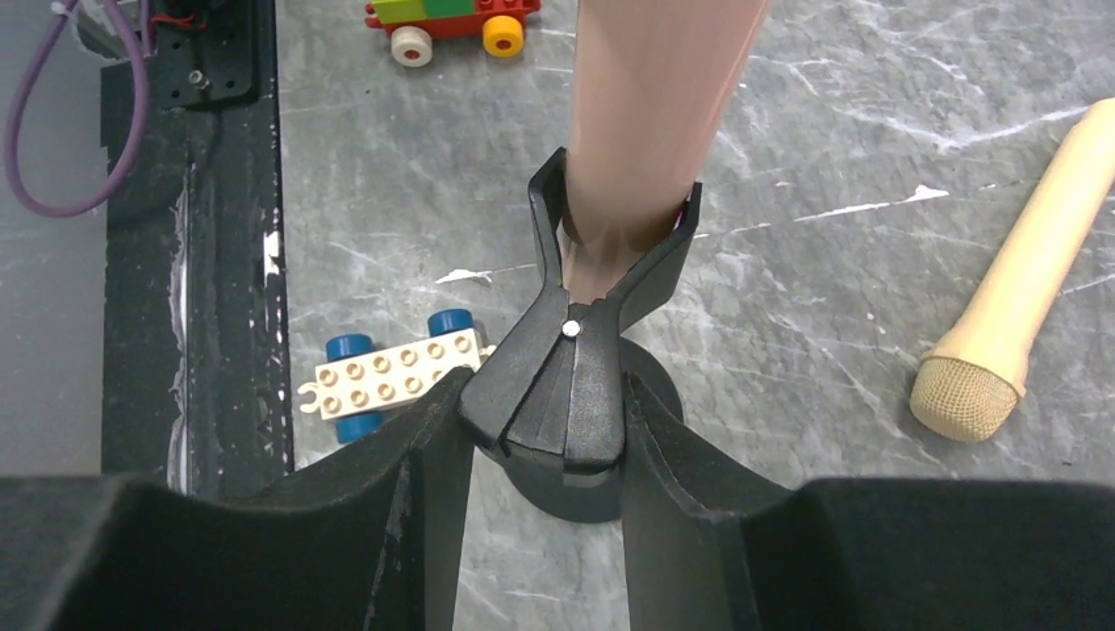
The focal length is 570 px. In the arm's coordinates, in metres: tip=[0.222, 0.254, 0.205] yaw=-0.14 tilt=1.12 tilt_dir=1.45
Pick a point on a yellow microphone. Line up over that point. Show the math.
Yellow microphone: pixel (1020, 303)
Where the gripper would land: (545, 384)
Offset right in the image: about 0.241 m
Offset up in the image: about 0.061 m
Image right, in the arm's axes = (cos(yaw), sin(yaw)) = (cos(-0.14), sin(-0.14)) = (0.990, -0.140)
Image up, in the arm's axes = (-sin(yaw), cos(yaw)) = (0.140, 0.990)
Move = offset right * image right + offset up * image up = 0.241 * (0.990, -0.140) + 0.061 * (0.140, 0.990) = (0.247, 0.027) m
Goal = tip + move = (0.222, 0.254) + (0.247, 0.027) = (0.469, 0.281) m
Distance to move = sqrt(0.247^2 + 0.027^2) = 0.248 m
Lined up already (within 0.02 m)? 0.248 >= 0.02, so no
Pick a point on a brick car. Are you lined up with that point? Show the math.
Brick car: pixel (396, 385)
Where the gripper would land: (545, 384)
Offset right in the image: about -0.103 m
Offset up in the image: about 0.022 m
Image right, in the arm's axes = (cos(yaw), sin(yaw)) = (cos(-0.14), sin(-0.14)) = (0.990, -0.140)
Image up, in the arm's axes = (-sin(yaw), cos(yaw)) = (0.140, 0.990)
Move = offset right * image right + offset up * image up = -0.103 * (0.990, -0.140) + 0.022 * (0.140, 0.990) = (-0.099, 0.036) m
Goal = tip + move = (0.222, 0.254) + (-0.099, 0.036) = (0.123, 0.290) m
Distance to move = sqrt((-0.099)^2 + 0.036^2) = 0.105 m
Lined up (within 0.02 m)? 0.105 >= 0.02, so no
